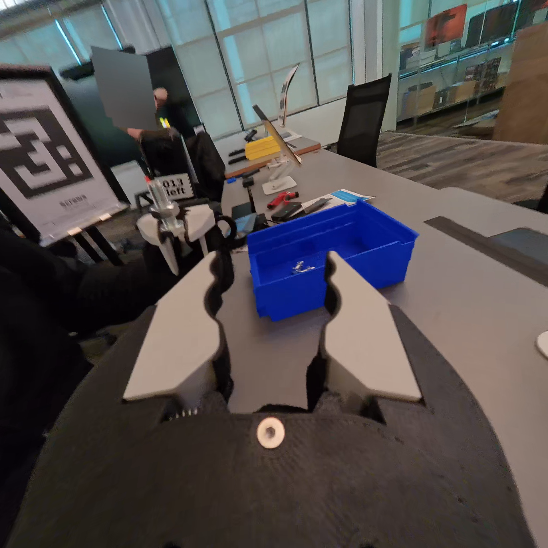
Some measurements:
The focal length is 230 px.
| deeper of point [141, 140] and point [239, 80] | Point [239, 80] |
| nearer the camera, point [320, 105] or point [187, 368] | Point [187, 368] |
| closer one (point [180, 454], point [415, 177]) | Point [180, 454] |
